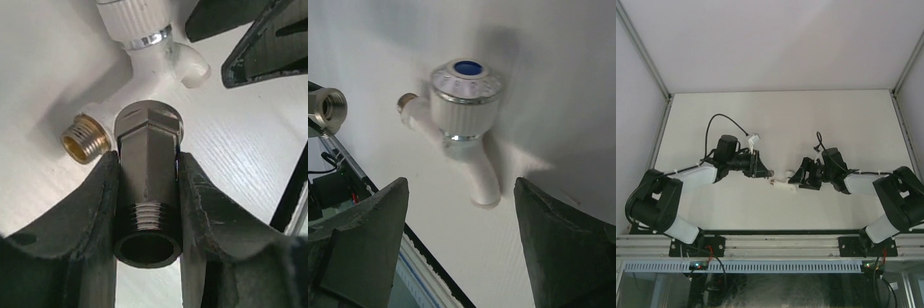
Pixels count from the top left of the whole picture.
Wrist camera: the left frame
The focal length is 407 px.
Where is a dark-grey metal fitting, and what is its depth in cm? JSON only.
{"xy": [148, 174], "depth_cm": 12.2}
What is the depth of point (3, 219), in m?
0.188
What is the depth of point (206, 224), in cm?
8.3
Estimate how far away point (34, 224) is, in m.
0.086
